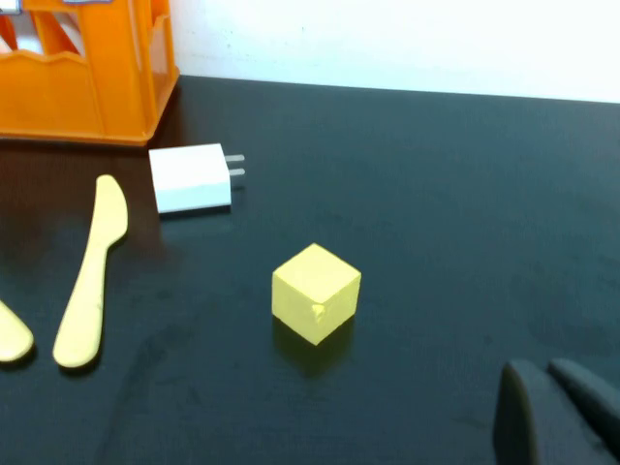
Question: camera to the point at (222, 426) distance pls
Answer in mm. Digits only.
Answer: 293

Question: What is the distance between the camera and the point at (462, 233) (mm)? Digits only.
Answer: 418

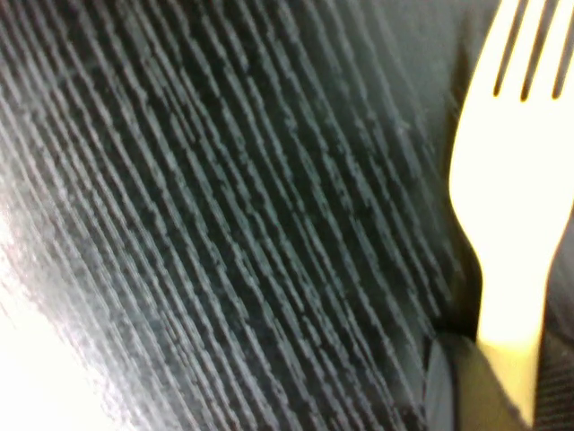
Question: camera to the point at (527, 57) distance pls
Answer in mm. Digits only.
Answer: 116

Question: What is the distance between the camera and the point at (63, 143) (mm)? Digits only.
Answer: 118

